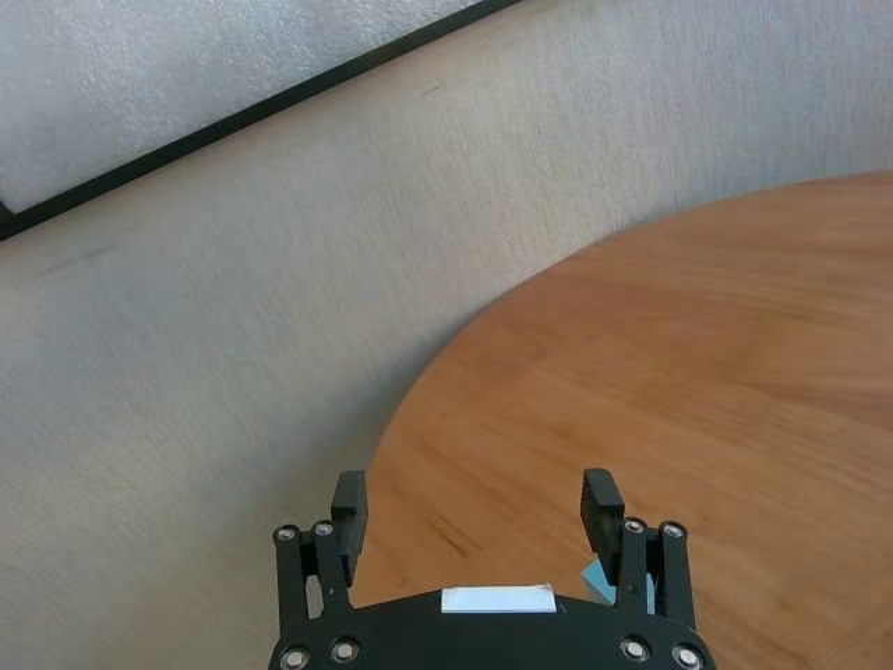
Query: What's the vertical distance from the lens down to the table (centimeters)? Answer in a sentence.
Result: The camera is at 25.7 cm.
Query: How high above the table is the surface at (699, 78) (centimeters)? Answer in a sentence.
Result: Its height is 10.4 cm.
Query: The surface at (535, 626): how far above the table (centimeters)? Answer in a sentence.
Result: It's 16.1 cm up.
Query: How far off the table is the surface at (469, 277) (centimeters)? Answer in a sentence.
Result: It's 3.3 cm up.
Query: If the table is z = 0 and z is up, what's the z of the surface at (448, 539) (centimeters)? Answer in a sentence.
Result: It's 0.0 cm up.
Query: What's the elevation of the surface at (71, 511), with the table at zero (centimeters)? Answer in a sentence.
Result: It's 2.0 cm up.
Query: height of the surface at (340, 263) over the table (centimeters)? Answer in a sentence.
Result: It's 10.6 cm up.
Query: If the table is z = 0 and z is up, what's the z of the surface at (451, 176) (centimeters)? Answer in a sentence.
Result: It's 13.0 cm up.
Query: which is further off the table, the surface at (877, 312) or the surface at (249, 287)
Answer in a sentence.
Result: It's the surface at (249, 287).
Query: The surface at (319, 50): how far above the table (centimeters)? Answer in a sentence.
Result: Its height is 26.4 cm.
